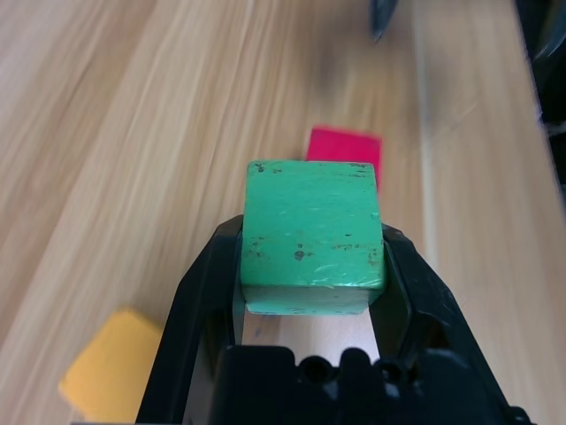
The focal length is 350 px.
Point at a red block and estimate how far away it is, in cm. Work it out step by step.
Position in the image: (331, 145)
Endpoints: (309, 148), (379, 162)
Span in pixels = √((379 - 309)² + (162 - 148)²) = 71 px
True span ≈ 3.9 cm
Distance = focal length × true span / span in pixels = 350 × 3.9 / 71 = 19.2 cm
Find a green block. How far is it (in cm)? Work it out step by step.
Position in the image: (313, 241)
Endpoints: (243, 238), (381, 238)
Span in pixels = 381 - 243 = 138 px
True span ≈ 4.1 cm
Distance = focal length × true span / span in pixels = 350 × 4.1 / 138 = 10.4 cm
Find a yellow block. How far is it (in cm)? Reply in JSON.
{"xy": [104, 382], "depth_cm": 14.0}
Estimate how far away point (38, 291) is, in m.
0.196
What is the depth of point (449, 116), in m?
0.261
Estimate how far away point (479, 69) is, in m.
0.281
